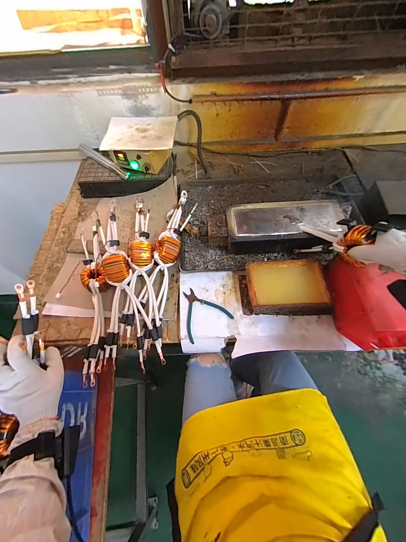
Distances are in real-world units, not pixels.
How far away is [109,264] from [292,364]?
1.896 ft

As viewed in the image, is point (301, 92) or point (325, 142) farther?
point (325, 142)

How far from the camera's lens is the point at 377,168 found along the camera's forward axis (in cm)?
90.8

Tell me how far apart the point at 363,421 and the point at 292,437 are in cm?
101.7

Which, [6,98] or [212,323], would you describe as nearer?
[212,323]

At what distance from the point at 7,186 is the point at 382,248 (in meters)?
1.535

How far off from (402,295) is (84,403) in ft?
2.398

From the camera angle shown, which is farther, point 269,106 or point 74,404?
point 269,106

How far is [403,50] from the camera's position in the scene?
0.697 m

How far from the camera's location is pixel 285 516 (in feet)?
1.181

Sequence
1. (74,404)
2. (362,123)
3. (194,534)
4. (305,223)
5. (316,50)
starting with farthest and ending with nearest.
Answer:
(362,123) > (316,50) > (305,223) > (74,404) > (194,534)

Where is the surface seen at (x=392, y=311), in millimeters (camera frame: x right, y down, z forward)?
(395, 85, 437)

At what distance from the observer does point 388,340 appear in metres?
0.454

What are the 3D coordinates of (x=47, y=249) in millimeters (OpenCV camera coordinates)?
(-533, -75, 717)

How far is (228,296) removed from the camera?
1.956 ft

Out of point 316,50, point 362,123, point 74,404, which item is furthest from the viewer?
point 362,123

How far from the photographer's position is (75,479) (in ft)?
1.551

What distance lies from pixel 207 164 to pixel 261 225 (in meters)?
0.460

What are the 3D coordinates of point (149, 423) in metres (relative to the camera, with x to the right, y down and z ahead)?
(-0.267, 0.766, 1.057)

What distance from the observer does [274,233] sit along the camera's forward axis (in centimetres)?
59.6

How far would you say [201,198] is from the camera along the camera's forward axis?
789mm

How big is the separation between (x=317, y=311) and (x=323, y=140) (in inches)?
33.38

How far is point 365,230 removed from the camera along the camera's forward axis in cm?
44.6
